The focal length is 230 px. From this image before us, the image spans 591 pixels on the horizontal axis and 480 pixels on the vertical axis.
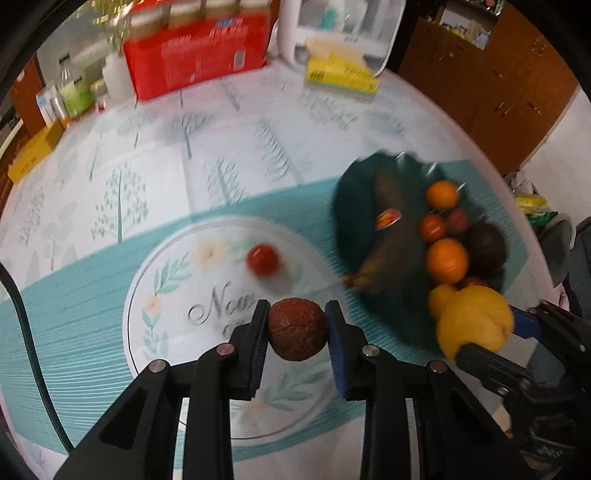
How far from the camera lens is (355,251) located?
19.1 centimetres

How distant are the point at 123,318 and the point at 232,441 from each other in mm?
143

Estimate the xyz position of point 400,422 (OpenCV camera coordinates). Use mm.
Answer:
(30, 48, 44)

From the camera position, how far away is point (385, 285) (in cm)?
16.5

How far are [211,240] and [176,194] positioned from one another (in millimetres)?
76

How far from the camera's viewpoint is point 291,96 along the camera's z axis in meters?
0.329

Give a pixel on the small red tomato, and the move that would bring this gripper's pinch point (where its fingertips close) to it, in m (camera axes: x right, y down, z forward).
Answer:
(262, 259), offset (-0.024, -0.027, 0.046)

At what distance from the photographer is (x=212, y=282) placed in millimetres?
185

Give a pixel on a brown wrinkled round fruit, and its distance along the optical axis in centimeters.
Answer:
[297, 329], 9.8 centimeters

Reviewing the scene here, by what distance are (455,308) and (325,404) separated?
0.404 feet

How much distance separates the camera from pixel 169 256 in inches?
7.45

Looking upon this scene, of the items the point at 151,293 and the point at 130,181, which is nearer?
the point at 151,293

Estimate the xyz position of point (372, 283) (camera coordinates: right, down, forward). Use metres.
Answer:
(0.059, 0.025, 0.161)

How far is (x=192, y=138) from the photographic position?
26.0cm

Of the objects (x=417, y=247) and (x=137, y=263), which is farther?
(x=417, y=247)

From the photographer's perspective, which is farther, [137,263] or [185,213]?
[185,213]

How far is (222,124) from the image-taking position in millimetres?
276

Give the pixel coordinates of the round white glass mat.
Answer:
(155, 295)

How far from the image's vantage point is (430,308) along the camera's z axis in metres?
0.181

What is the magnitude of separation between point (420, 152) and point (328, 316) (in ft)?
1.090
